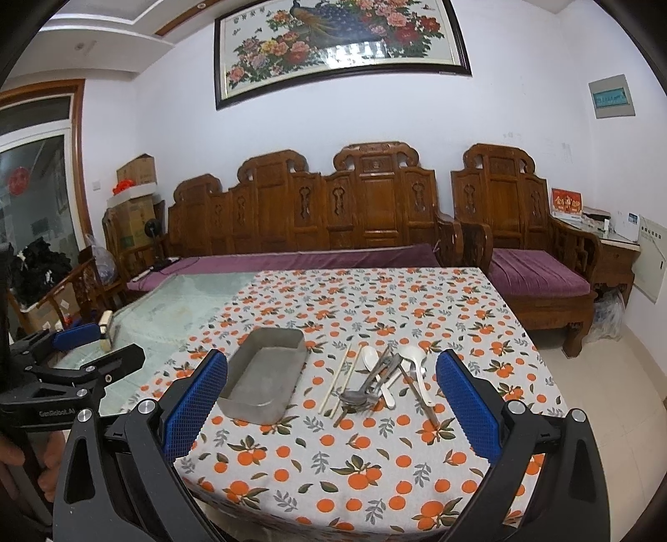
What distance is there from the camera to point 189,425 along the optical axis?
0.237 feet

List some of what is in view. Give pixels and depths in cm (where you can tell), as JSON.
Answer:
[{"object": "side cabinet", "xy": [613, 249]}, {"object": "armchair", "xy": [530, 249], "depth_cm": 123.2}, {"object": "empty metal tray", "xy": [264, 374], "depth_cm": 47.1}]

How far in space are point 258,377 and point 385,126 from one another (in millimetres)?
1518

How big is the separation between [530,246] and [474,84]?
109.7 centimetres

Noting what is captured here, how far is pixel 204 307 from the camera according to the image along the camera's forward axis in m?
0.78

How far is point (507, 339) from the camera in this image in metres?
0.47

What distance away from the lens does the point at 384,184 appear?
1440 millimetres

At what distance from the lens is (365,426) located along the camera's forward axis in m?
0.34

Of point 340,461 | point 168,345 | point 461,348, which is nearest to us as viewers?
point 340,461

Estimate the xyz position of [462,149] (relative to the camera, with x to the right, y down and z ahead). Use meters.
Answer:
(0.803, -0.812, 1.278)

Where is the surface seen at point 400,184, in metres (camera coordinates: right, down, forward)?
(0.412, -0.582, 1.416)

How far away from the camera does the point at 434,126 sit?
127.2 cm

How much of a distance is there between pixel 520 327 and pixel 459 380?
56.7 cm

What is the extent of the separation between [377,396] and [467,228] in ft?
3.05

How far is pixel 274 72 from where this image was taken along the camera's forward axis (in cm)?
131.2

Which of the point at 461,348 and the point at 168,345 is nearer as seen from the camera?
the point at 461,348

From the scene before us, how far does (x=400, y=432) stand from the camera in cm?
32.4

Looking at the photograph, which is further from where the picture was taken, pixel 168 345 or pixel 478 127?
pixel 478 127
